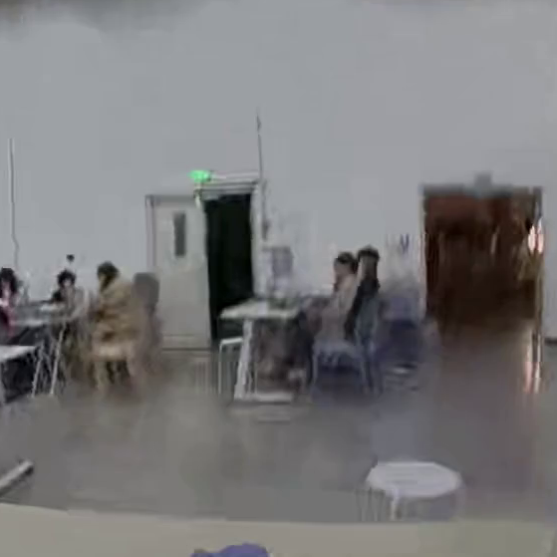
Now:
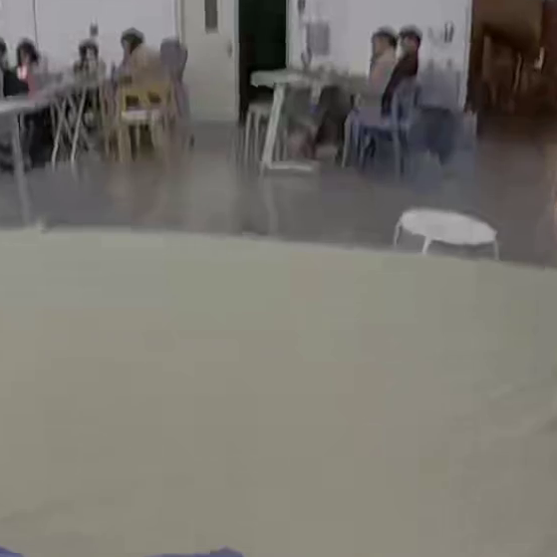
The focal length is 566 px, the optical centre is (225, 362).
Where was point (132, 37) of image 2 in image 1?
[107, 270]
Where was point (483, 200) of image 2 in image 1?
[450, 409]
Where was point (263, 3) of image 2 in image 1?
[228, 230]
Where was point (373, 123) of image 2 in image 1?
[339, 346]
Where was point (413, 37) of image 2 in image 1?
[371, 255]
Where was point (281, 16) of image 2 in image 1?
[246, 242]
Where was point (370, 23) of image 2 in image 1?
[330, 248]
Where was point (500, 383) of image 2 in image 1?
out of view
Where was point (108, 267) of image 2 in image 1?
out of view
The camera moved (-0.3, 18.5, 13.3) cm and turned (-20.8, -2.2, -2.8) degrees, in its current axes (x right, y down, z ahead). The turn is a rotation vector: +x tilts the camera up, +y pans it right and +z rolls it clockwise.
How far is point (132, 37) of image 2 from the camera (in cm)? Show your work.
Same point in image 1: (107, 270)
Lens distortion: too large to triangulate
Depth ~ 513.4 cm
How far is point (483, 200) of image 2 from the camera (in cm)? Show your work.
Same point in image 1: (450, 409)
Lens distortion: too large to triangulate
Depth ~ 391.6 cm
